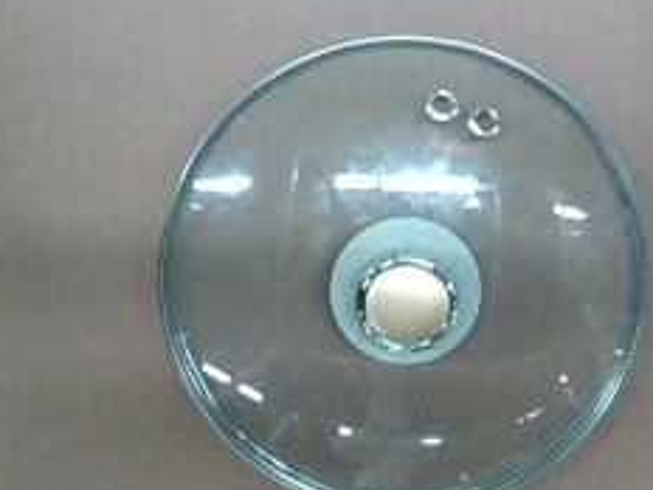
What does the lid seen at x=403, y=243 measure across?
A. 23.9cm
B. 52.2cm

A

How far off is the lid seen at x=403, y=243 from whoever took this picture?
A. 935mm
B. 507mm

B

